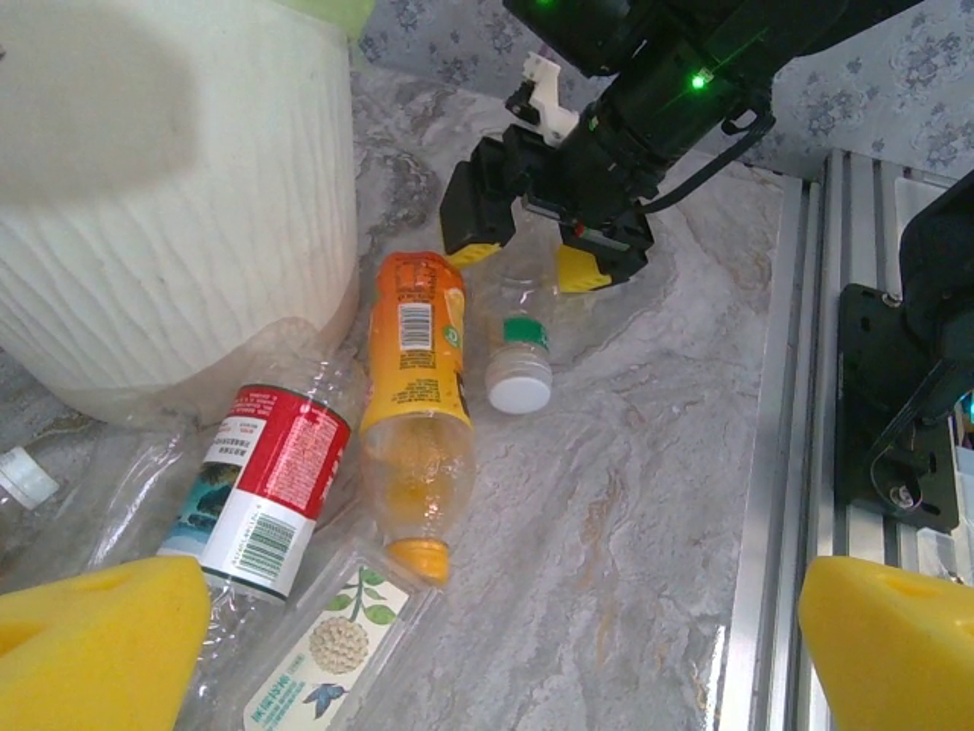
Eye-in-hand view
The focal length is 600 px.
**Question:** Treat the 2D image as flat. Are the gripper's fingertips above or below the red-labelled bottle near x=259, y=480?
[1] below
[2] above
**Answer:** 1

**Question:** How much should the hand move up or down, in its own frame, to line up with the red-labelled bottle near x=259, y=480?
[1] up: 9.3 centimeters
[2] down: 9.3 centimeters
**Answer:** 2

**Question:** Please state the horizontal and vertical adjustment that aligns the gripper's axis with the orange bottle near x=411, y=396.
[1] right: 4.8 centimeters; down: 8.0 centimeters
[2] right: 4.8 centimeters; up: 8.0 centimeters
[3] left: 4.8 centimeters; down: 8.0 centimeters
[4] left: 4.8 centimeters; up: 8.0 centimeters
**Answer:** 3

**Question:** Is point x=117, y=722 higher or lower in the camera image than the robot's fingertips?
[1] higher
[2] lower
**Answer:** 2

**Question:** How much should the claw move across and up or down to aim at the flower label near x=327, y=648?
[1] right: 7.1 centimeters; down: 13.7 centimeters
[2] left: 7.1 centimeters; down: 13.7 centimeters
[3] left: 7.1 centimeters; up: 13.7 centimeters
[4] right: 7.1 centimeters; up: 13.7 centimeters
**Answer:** 2

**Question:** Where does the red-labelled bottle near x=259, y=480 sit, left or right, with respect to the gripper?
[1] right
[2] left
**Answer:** 2

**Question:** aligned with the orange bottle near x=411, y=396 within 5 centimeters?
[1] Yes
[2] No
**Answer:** 2

